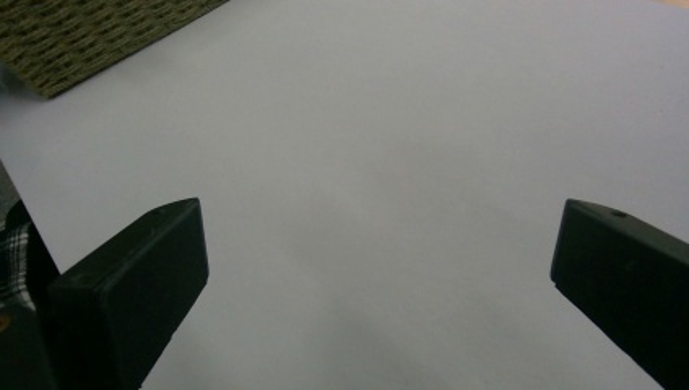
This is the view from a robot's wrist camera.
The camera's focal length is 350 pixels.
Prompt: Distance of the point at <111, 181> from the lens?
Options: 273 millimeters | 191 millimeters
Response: 273 millimeters

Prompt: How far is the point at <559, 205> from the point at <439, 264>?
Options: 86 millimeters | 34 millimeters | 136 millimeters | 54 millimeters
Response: 86 millimeters

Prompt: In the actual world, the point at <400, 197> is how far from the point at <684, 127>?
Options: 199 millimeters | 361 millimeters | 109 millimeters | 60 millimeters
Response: 199 millimeters

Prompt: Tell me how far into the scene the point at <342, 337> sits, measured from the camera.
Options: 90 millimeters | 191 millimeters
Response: 191 millimeters

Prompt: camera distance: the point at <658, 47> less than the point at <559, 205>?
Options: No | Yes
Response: No

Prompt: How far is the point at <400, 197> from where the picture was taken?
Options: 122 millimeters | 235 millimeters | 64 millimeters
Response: 235 millimeters

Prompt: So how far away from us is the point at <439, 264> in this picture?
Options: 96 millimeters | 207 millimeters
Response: 207 millimeters

